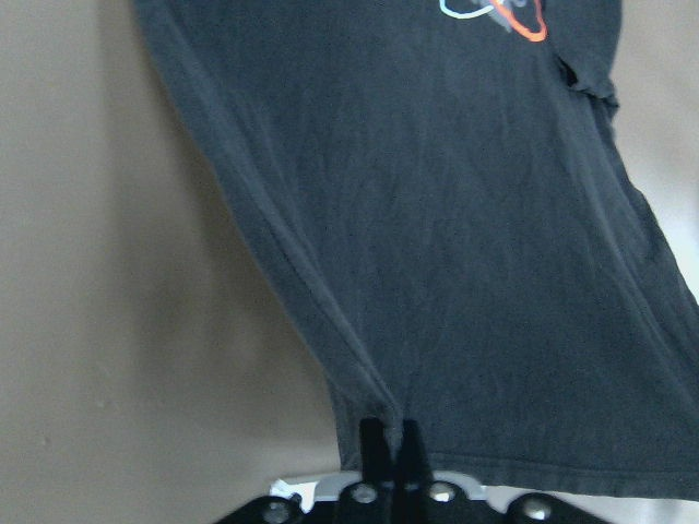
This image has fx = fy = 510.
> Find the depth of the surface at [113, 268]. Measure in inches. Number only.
9.3
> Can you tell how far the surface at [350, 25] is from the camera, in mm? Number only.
314
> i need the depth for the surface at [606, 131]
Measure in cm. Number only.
48.6
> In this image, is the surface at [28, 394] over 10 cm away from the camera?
Yes
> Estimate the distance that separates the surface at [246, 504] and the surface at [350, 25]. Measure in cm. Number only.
28.7
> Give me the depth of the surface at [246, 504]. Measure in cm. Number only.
10.9
